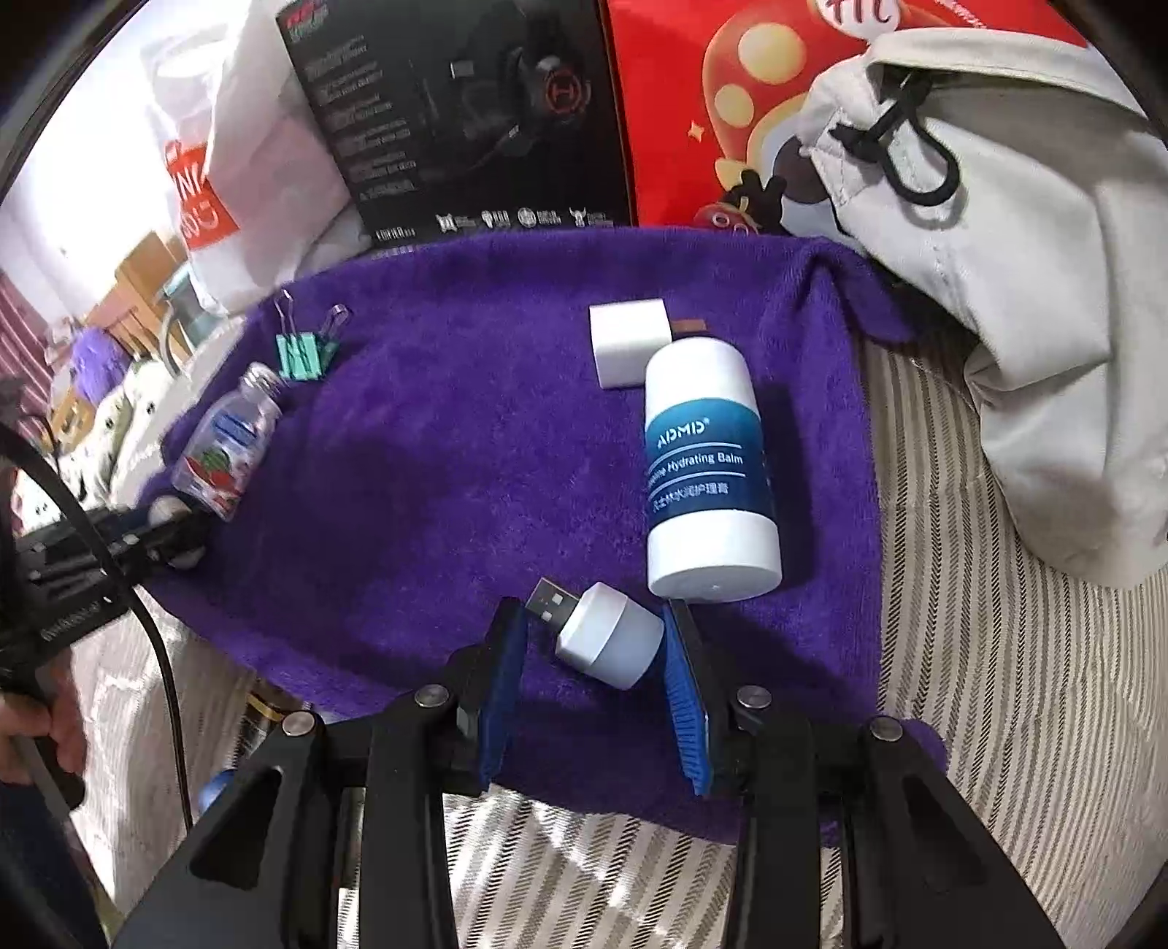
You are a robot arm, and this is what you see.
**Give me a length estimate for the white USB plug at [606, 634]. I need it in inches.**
Roughly 1.4 in.

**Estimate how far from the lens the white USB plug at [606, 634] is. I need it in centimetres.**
10.6 cm from the camera.

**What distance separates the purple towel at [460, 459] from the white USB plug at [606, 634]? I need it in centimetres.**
9.6 cm or so.

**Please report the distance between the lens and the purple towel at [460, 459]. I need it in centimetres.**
I'd say 16.9 cm.

